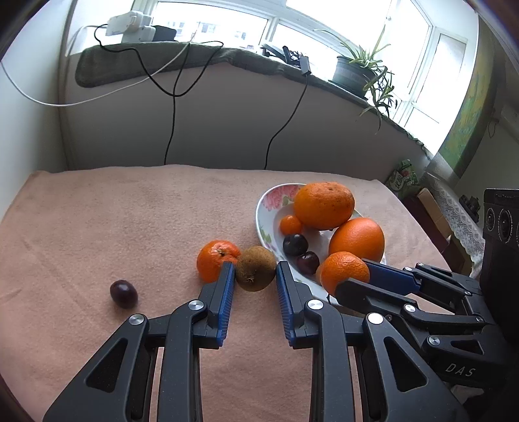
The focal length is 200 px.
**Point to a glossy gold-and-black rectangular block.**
not in the image

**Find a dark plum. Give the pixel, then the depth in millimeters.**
(123, 294), 122 mm

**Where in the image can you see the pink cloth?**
(114, 227)

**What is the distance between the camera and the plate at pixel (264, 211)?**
220 mm

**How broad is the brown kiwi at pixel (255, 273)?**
24 mm

